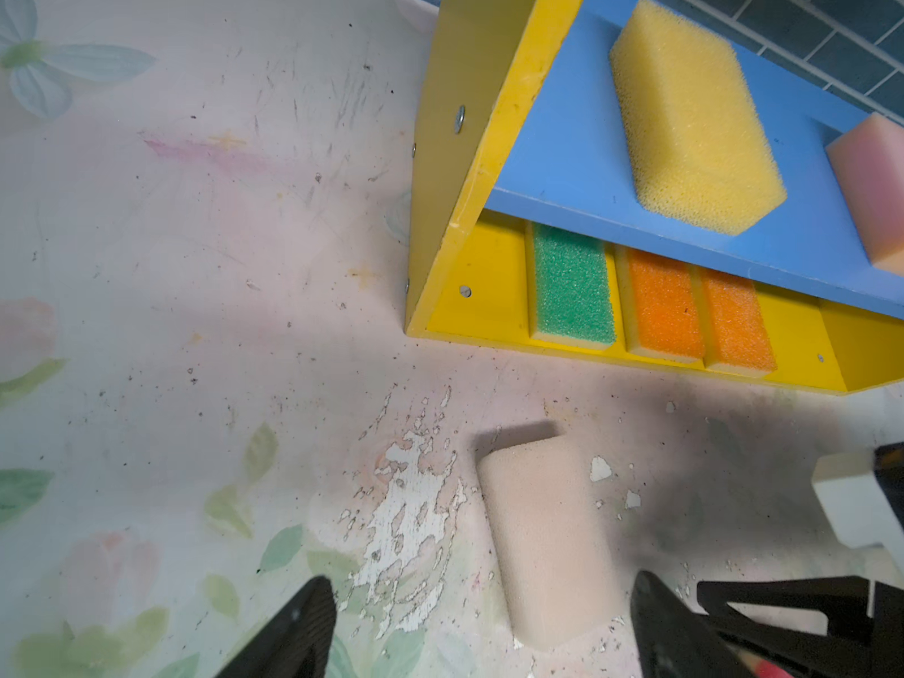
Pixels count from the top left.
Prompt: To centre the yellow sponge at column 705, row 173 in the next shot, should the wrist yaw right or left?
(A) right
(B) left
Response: A

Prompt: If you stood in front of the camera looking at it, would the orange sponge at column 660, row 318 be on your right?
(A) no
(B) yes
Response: A

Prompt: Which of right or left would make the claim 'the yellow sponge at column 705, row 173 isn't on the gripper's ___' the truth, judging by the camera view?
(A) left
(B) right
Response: A

